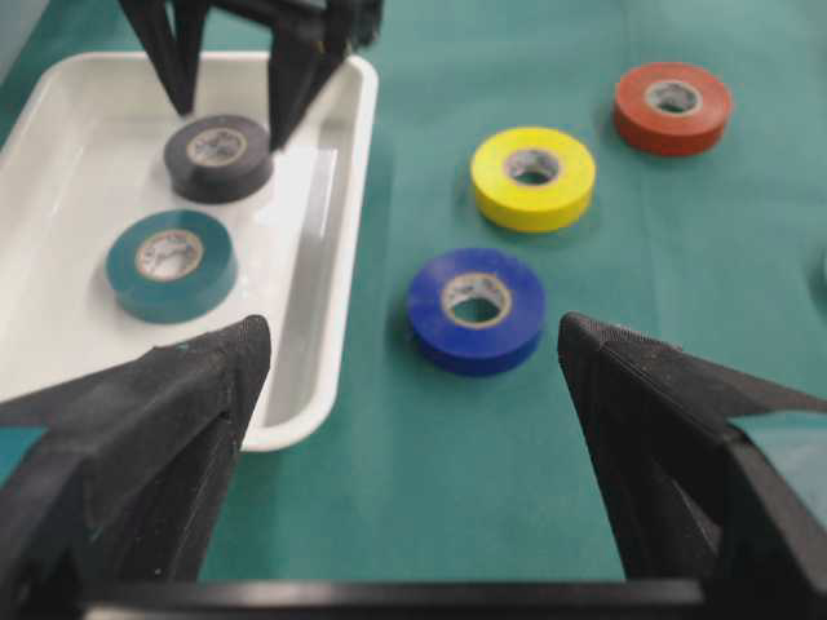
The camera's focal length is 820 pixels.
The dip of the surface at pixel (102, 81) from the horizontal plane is 76°.
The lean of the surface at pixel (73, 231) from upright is 89°.
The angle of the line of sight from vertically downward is 37°.
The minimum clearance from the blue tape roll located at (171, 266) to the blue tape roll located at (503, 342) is 10.1 cm.
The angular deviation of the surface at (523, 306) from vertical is 88°.
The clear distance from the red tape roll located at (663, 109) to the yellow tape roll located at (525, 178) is 4.1 cm.
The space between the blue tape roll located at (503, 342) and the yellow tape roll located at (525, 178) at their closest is 3.4 cm.
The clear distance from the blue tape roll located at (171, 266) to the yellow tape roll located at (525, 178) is 14.6 cm.
